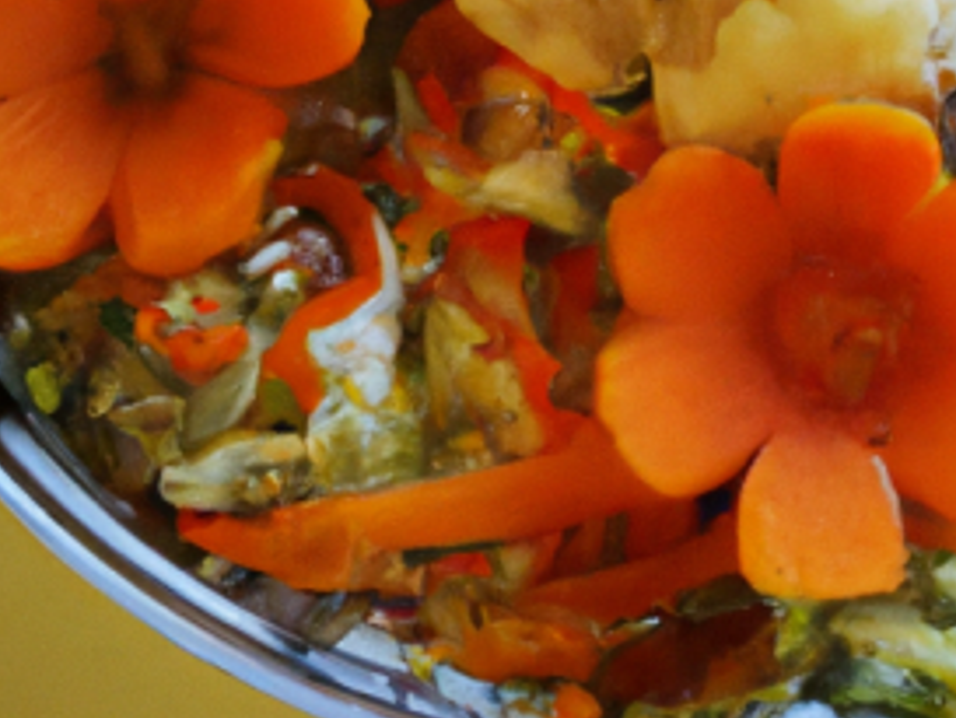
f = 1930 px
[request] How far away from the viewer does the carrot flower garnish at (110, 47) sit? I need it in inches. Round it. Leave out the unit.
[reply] 7
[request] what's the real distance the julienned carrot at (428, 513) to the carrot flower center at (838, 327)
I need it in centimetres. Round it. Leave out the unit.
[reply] 5
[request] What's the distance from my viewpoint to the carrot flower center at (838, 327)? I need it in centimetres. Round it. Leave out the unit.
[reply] 17
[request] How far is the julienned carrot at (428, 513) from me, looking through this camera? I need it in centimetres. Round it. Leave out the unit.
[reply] 19
